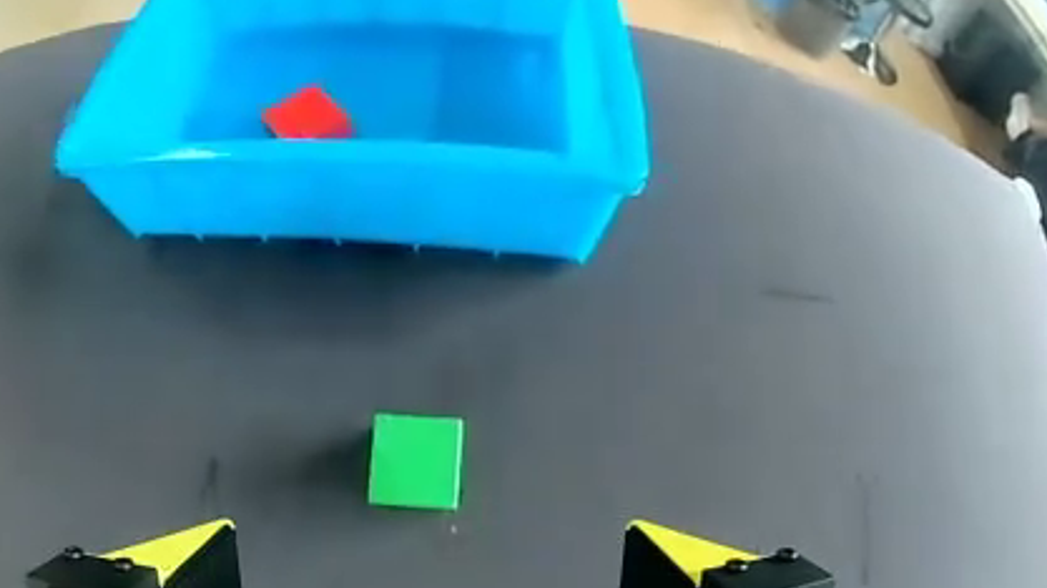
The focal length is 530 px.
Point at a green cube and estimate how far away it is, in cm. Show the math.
Location: (415, 461)
Edges: (368, 460), (464, 465)
Size in the image = sqrt((464 - 368)**2 + (465 - 460)**2) = 96 px
Actual size ~ 3.1 cm
Depth = focal length * actual size / size in the image = 530 * 3.1 / 96 = 17.1 cm
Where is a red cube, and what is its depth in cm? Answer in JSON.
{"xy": [305, 111], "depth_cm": 21.3}
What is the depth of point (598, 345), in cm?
21.5
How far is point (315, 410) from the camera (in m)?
0.21
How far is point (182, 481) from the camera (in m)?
0.19
